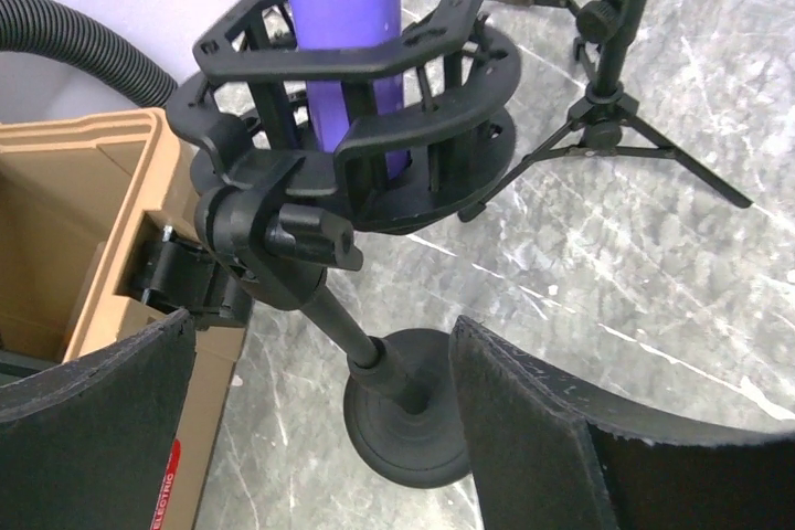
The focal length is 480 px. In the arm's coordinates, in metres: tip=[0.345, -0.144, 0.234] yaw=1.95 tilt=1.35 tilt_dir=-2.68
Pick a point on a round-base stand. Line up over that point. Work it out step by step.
Round-base stand: at (409, 444)
Spot straight below the gripper: (321, 323)
Offset right in the image ≈ -0.018 m (as if seen from straight overhead; perspective puts the point's pixel right of the landing spot)
Offset up in the image ≈ -0.018 m
Image right, in the arm's axes = (cos(yaw), sin(yaw)) = (cos(1.95), sin(1.95)) = (-0.370, 0.929)
Image up, in the arm's axes = (-sin(yaw), cos(yaw)) = (-0.929, -0.370)
Move = offset right · image right + offset up · image up = -0.018 · (-0.370, 0.929) + (-0.018) · (-0.929, -0.370) = (0.023, -0.010) m
New position = tip + move = (0.345, -0.144) + (0.023, -0.010) = (0.368, -0.154) m
Length of the move = √(0.023² + (-0.010)²) = 0.025 m
Lined up before the move (within 0.02 m)? 0.025 ≥ 0.02, so no
